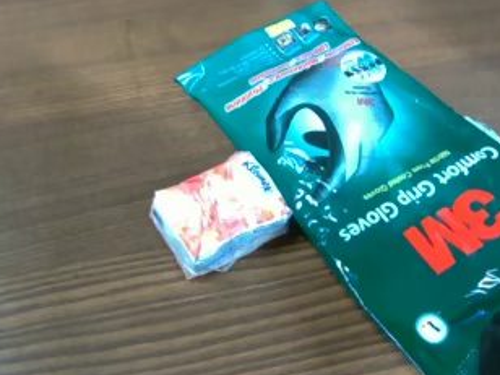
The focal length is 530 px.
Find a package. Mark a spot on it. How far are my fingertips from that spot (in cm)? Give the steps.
Where the fingertips would meet: pixel (204, 343), depth ~ 9.5 cm
Package: pixel (219, 213), depth ~ 30.6 cm
Ahead = object depth - fingertip depth = 30.6 - 9.5 = 21.1 cm
Right of the fingertips ~ 0.7 cm
Down from the fingertips ~ -0.1 cm
Distance = sqrt(ahead**2 + right**2 + down**2) = sqrt(21.1**2 + 0.7**2 + (-0.1)**2) = 21.1 cm
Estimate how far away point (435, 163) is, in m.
0.345
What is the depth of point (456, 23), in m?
0.479
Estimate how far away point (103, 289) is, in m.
0.305
